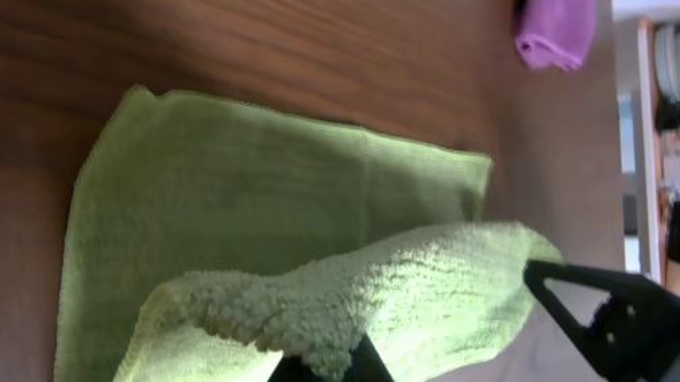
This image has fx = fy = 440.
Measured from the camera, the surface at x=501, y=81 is 17.4 inches away.
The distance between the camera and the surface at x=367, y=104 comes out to 11.2 inches.
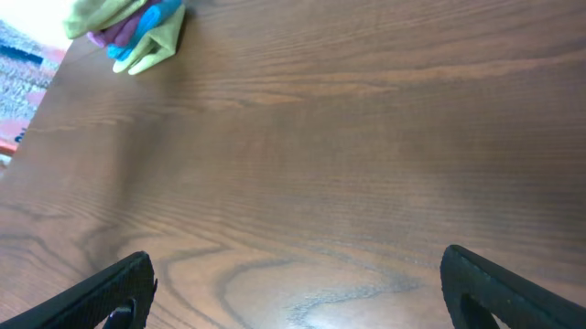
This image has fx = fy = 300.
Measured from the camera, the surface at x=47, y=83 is 41.6 inches away.
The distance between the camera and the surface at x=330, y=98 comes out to 13.1 inches.
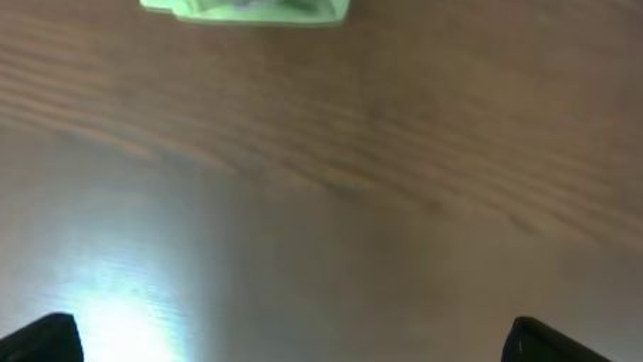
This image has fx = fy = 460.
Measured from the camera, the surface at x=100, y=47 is 12.9 inches away.
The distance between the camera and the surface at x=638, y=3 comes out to 17.1 inches.
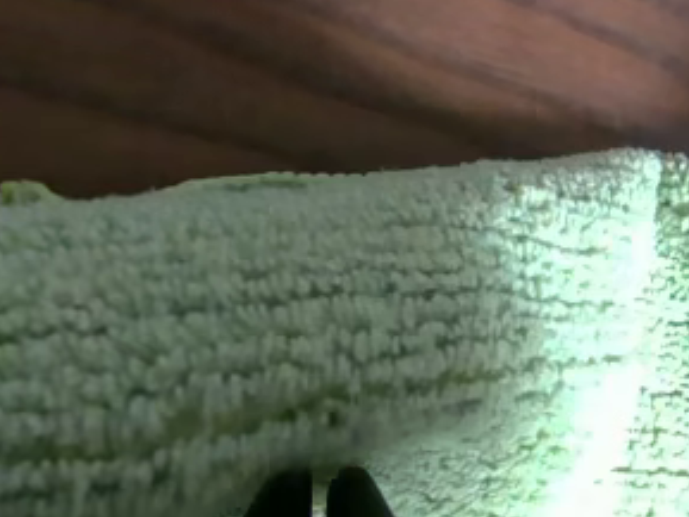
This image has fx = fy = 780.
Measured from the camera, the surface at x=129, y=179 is 3.8 inches away.
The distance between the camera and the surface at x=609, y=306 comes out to 4.7 inches.
